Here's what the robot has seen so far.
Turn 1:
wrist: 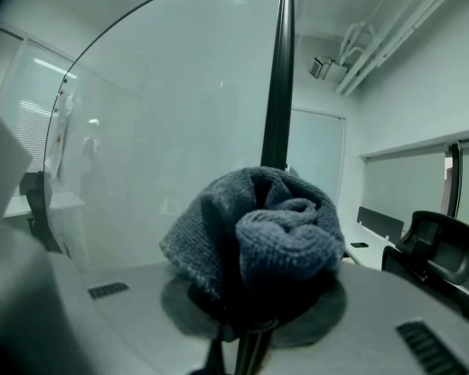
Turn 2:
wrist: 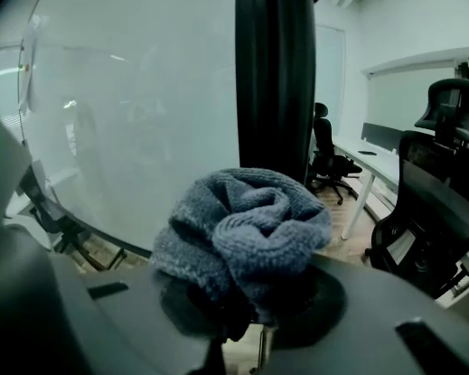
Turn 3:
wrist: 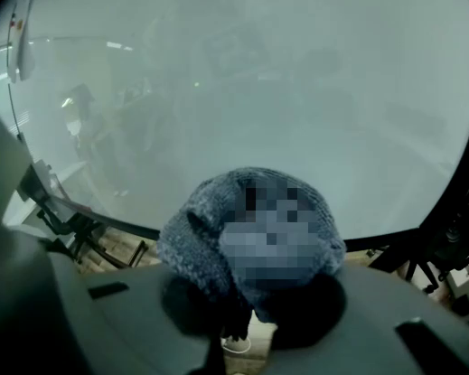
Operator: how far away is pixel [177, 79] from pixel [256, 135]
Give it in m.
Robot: 0.20
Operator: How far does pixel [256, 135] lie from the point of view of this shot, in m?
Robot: 0.23
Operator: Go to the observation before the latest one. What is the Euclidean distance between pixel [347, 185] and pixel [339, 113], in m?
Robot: 1.04
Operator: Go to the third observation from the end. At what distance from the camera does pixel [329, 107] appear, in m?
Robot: 1.63
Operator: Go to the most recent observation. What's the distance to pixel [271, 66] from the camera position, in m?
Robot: 0.19
